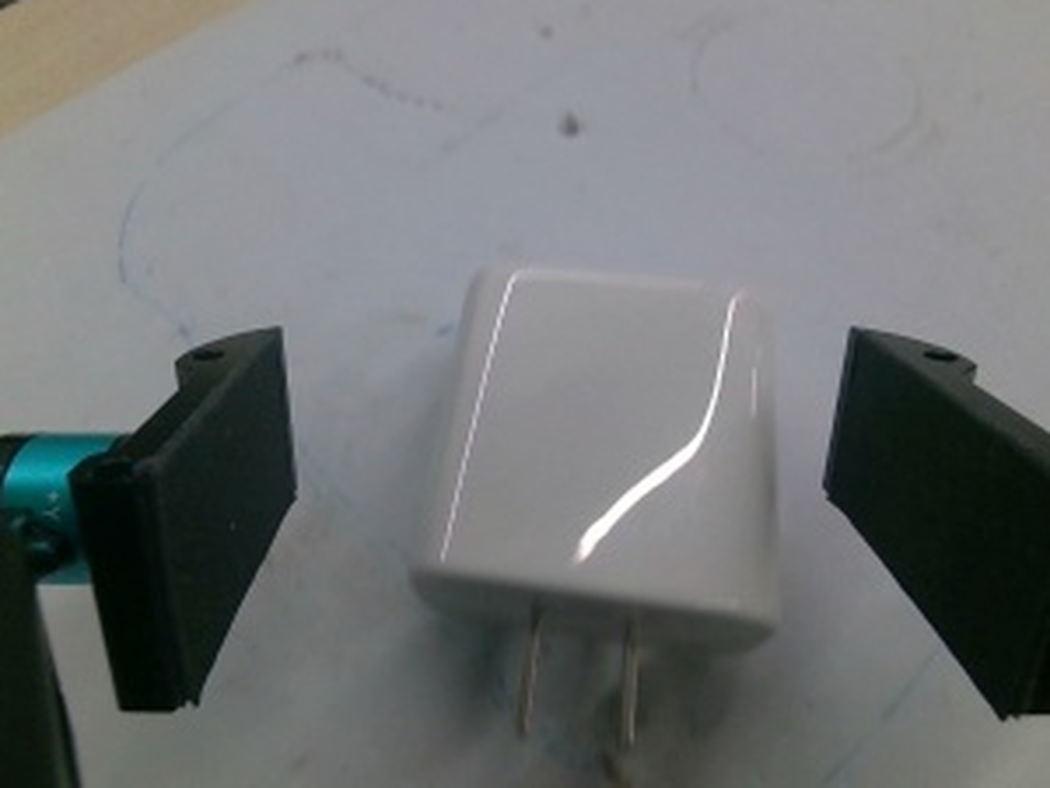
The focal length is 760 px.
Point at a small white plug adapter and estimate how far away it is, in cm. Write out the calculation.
Location: (603, 464)
Edges: (435, 468), (774, 539)
Span in the image = √((774 − 435)² + (539 − 468)²) = 346 px
True span ≈ 4.4 cm
Distance from the camera = focal length × true span / span in the image = 760 × 4.4 / 346 = 9.7 cm
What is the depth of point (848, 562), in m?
0.119
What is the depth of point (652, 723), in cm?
10.8
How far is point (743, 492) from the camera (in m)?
0.097
